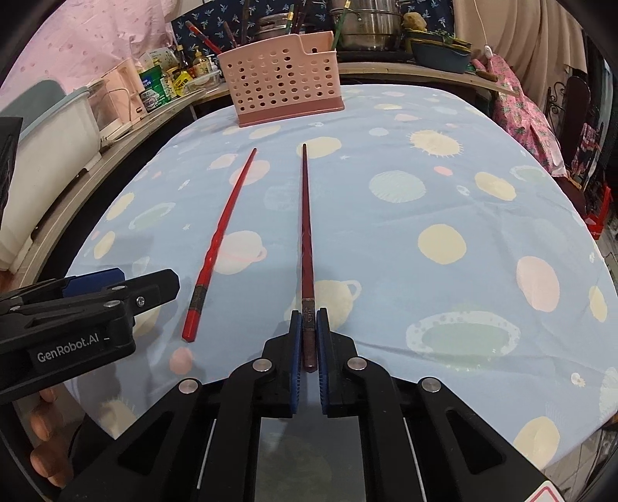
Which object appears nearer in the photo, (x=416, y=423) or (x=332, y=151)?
(x=416, y=423)

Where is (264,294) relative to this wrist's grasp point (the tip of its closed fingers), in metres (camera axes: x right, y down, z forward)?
(-0.029, -0.015, 0.016)

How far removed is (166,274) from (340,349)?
0.103 meters

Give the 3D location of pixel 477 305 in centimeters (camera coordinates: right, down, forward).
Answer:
(9.7, 2.6, 11.3)

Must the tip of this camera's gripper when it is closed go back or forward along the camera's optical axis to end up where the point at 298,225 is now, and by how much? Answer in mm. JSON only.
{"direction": "forward", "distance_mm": 48}

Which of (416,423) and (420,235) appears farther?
(420,235)

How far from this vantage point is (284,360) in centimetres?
7.9

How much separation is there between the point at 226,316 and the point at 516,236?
0.218 meters

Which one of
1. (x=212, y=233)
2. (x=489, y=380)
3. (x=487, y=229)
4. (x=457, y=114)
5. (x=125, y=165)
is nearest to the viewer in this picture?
(x=489, y=380)

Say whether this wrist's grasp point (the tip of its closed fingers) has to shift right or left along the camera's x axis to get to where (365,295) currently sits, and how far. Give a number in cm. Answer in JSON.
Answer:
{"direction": "right", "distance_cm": 3.0}

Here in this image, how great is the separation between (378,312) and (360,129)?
24.2 centimetres

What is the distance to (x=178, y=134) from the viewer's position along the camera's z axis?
0.442 metres

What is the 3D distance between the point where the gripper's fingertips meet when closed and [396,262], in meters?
0.064

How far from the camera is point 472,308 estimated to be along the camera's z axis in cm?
11.3

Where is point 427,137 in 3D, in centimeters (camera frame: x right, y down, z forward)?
(14.1, -14.8, 23.7)

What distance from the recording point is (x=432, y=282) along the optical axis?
12.9cm

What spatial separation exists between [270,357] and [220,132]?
41.6 centimetres

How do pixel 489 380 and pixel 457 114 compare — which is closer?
pixel 489 380

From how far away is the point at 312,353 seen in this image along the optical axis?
0.361 feet

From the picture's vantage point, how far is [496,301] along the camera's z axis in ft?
0.364

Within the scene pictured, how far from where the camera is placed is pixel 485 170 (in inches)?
7.32

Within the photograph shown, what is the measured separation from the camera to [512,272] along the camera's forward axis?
4.66 inches

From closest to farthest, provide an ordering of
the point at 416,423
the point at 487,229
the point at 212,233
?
the point at 416,423, the point at 487,229, the point at 212,233

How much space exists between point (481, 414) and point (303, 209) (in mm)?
182

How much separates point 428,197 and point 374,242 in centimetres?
6.8

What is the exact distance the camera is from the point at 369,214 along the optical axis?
17.2 centimetres

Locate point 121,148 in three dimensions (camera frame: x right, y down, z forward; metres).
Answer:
(-0.364, -0.214, 0.316)
